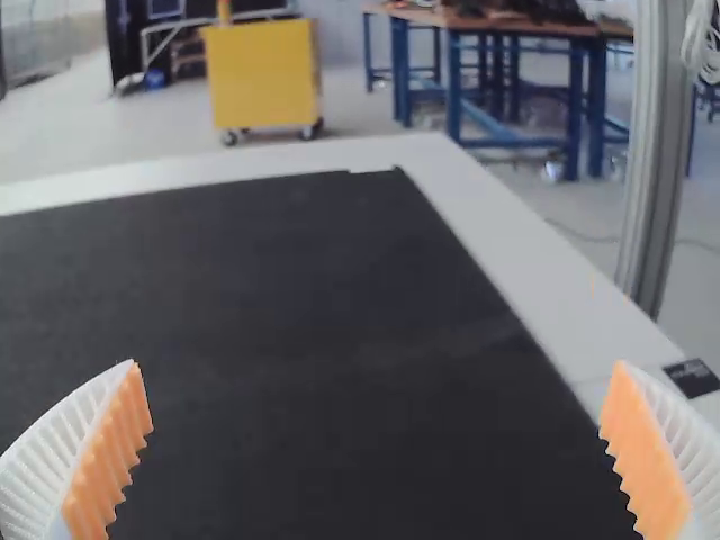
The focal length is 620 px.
I want to know how far the spot at pixel 507,124 is from the camera.
=> 4.09 meters
More than 0.31 meters between the camera and the spot at pixel 214,280? Answer yes or no.
=> yes
Need depth of the spot at pixel 269,88 from the camera.
=> 3.60 meters
Depth-wise, which is further back, the spot at pixel 378,26 or the spot at pixel 278,96?
=> the spot at pixel 378,26
